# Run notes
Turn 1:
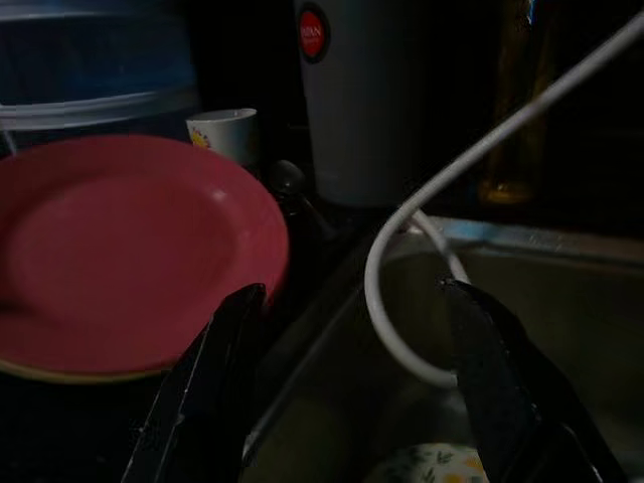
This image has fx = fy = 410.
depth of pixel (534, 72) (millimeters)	332
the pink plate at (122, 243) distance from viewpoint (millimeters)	284
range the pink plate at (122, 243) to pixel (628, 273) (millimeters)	387
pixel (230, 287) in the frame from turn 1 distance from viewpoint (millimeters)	264
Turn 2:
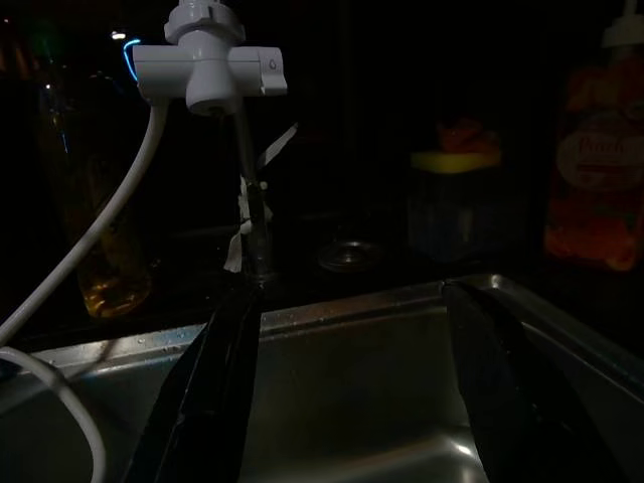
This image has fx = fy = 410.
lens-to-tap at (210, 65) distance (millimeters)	223
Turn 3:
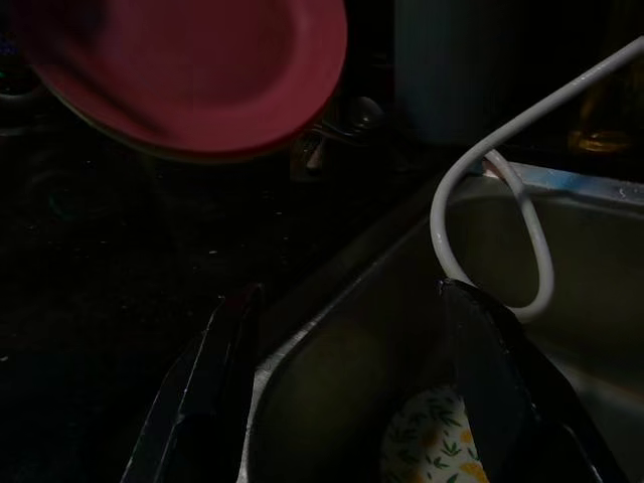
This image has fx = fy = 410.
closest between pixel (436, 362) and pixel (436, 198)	pixel (436, 198)
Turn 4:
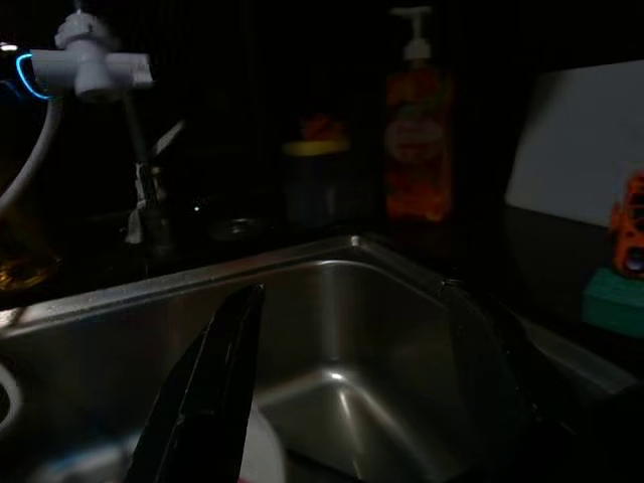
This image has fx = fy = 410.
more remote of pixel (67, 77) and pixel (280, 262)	pixel (280, 262)
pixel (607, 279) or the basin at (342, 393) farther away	basin at (342, 393)
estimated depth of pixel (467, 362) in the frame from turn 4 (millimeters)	91
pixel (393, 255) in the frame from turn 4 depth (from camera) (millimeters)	507
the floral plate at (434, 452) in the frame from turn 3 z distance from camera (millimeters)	338
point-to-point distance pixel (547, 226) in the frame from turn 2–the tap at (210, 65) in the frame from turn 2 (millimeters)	389
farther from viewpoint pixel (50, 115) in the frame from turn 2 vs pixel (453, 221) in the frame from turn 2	pixel (453, 221) in the frame from turn 2
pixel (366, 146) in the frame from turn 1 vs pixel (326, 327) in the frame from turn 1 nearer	pixel (326, 327) in the frame from turn 1
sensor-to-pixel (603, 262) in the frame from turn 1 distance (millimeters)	333
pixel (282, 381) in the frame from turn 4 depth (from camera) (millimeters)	552
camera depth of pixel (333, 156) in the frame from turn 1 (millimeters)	387
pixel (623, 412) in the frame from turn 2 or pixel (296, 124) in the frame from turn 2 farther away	pixel (296, 124) in the frame from turn 2
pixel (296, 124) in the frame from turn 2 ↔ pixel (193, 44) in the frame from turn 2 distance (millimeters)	222
